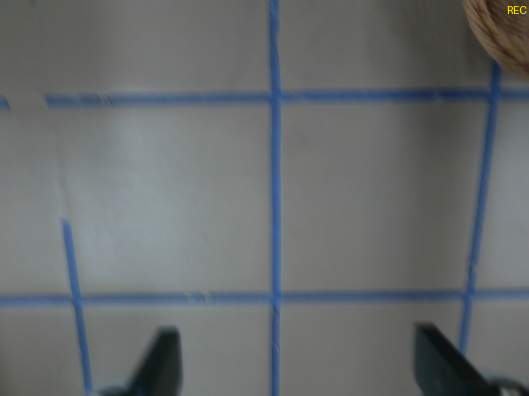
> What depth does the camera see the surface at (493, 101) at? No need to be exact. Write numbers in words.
Forty-one centimetres
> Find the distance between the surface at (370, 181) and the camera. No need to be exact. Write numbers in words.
Forty-four centimetres
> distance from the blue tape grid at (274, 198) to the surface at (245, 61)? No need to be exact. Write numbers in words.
Fifteen centimetres
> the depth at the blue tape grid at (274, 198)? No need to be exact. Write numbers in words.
Forty-four centimetres
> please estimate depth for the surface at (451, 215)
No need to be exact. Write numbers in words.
Forty-four centimetres
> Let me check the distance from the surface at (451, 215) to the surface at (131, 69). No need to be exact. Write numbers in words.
Thirty-nine centimetres
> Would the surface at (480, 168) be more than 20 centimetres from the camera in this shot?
Yes
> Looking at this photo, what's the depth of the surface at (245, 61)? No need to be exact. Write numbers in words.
Forty centimetres
